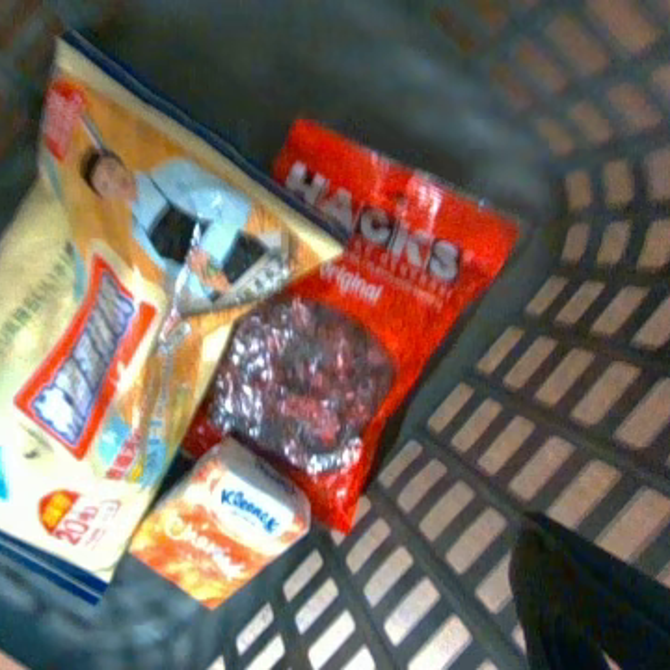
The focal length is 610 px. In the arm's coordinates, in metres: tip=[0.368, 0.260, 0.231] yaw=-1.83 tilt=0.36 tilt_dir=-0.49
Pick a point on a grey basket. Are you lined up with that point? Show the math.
Grey basket: at (626, 406)
Spot straight below the gripper: (216, 370)
Gap right in the picture ≈ 0.140 m
Gap up in the picture ≈ -0.001 m
Picture right, in the arm's axes = (cos(yaw), sin(yaw)) = (cos(-1.83), sin(-1.83)) = (-0.256, -0.967)
Picture up, in the arm's axes = (-sin(yaw), cos(yaw)) = (0.967, -0.256)
Move = gap right × picture right + gap up × picture up = 0.140 × (-0.256, -0.967) + (-0.001) × (0.967, -0.256) = (-0.037, -0.135) m
Target = tip + move = (0.368, 0.260) + (-0.037, -0.135) = (0.331, 0.125) m
Length of the move = √((-0.037)² + (-0.135)²) = 0.140 m
Lined up (within 0.02 m)? 0.140 ≥ 0.02, so no
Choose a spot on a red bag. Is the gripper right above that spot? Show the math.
Red bag: at (332, 347)
Spot straight below the gripper: (216, 370)
Gap right in the picture ≈ 0.051 m
Gap up in the picture ≈ 0.011 m
Picture right, in the arm's axes = (cos(yaw), sin(yaw)) = (cos(-1.83), sin(-1.83)) = (-0.256, -0.967)
Picture up, in the arm's axes = (-sin(yaw), cos(yaw)) = (0.967, -0.256)
Move = gap right × picture right + gap up × picture up = 0.051 × (-0.256, -0.967) + 0.011 × (0.967, -0.256) = (-0.002, -0.052) m
Target = tip + move = (0.368, 0.260) + (-0.002, -0.052) = (0.366, 0.208) m
Length of the move = √((-0.002)² + (-0.052)²) = 0.052 m
Lined up (within 0.02 m)? 0.052 ≥ 0.02, so no
